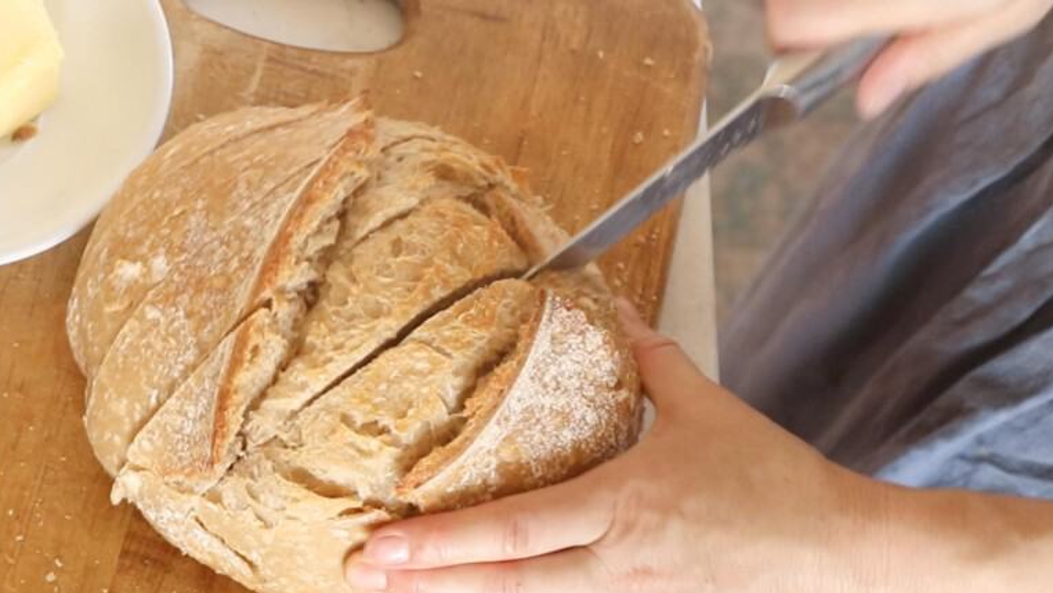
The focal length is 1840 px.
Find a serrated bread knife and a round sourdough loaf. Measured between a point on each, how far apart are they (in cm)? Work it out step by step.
Serrated bread knife: pixel (720, 140), depth ≈ 62.3 cm
Round sourdough loaf: pixel (336, 343), depth ≈ 64.9 cm
Difference across the image ≈ 14.7 cm
Depth difference = 64.9 - 62.3 = 2.6 cm
Straight-line distance = sqrt(difference across the image^2 + depth difference^2) = sqrt(14.7^2 + 2.6^2) = 14.9 cm
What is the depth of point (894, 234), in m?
0.72
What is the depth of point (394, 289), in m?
0.65
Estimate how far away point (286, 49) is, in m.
0.78
